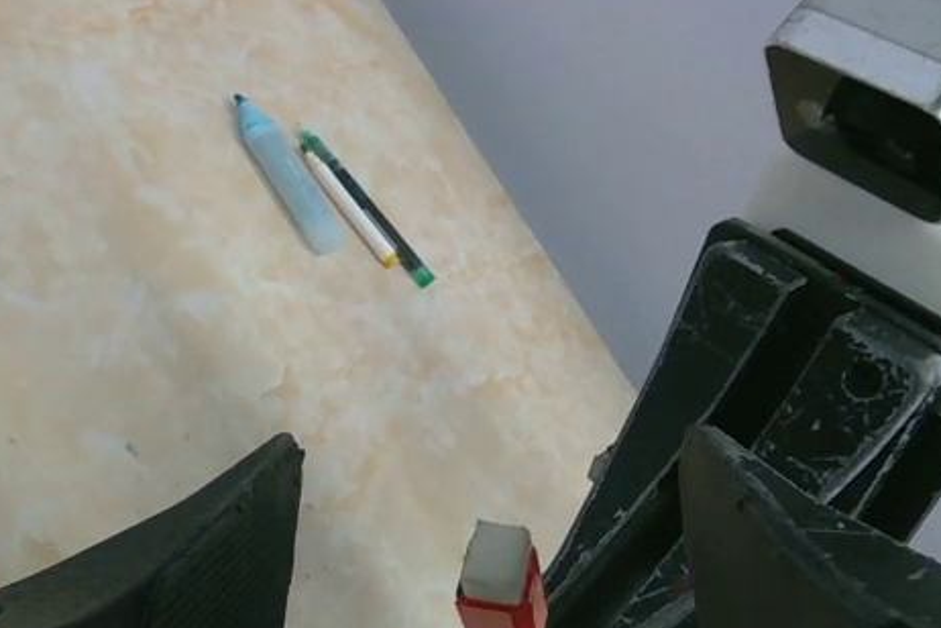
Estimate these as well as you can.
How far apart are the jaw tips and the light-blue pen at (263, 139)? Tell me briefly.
379 millimetres, roughly.
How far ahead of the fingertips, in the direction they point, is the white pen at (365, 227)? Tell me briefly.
Something like 299 millimetres.
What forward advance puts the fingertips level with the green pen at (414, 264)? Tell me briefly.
293 millimetres or so.
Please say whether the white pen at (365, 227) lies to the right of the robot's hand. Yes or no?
no
